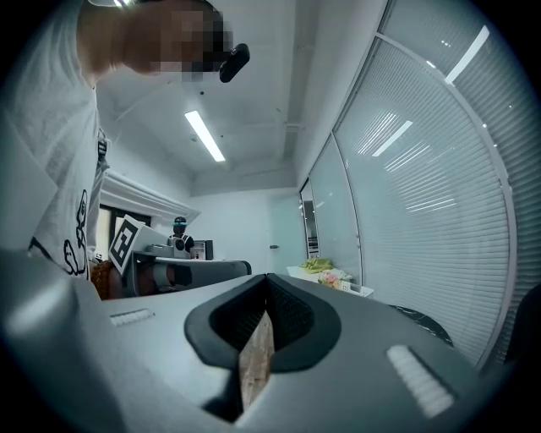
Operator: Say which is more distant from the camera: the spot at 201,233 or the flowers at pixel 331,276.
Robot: spot at 201,233
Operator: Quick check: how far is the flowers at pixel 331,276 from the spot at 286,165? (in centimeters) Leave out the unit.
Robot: 340.9
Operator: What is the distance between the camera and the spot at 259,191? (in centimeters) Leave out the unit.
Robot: 342.4
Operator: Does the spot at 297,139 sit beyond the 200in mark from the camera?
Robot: No.
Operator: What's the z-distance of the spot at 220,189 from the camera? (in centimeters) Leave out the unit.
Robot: 350.9
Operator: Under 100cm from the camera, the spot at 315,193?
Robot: No.
